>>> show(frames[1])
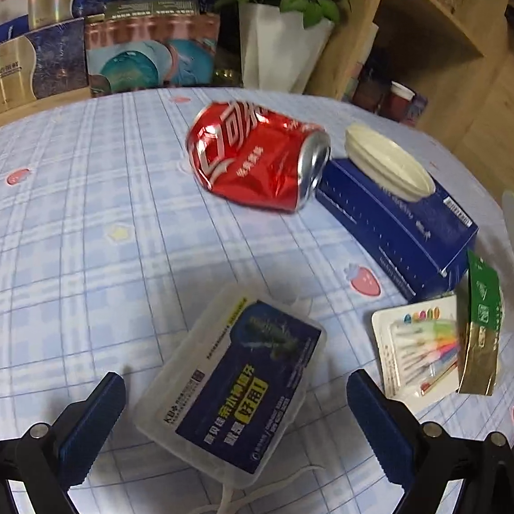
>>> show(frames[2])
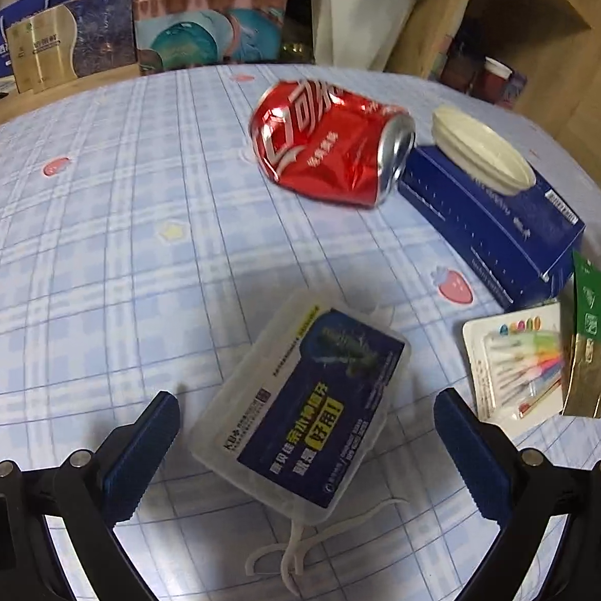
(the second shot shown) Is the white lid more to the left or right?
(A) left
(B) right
(B)
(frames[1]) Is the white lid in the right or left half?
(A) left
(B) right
(B)
